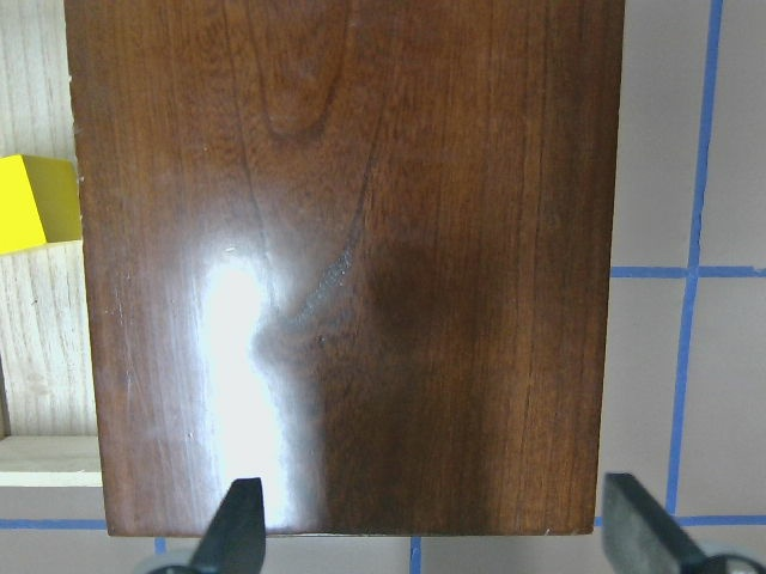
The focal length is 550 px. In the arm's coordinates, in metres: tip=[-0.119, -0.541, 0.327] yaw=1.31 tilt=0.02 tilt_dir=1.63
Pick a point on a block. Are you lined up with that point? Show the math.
Block: pixel (37, 203)
Spot straight below the gripper: (408, 376)
Offset right in the image: about -0.204 m
Offset up in the image: about 0.093 m
Image right, in the arm's axes = (cos(yaw), sin(yaw)) = (cos(1.31), sin(1.31)) = (0.258, 0.966)
Image up, in the arm's axes = (-sin(yaw), cos(yaw)) = (-0.966, 0.258)
Move = offset right * image right + offset up * image up = -0.204 * (0.258, 0.966) + 0.093 * (-0.966, 0.258) = (-0.142, -0.173) m
Goal = tip + move = (-0.119, -0.541) + (-0.142, -0.173) = (-0.261, -0.714) m
Distance to move = sqrt((-0.142)^2 + (-0.173)^2) = 0.224 m
Lined up (within 0.02 m)? 0.224 >= 0.02, so no
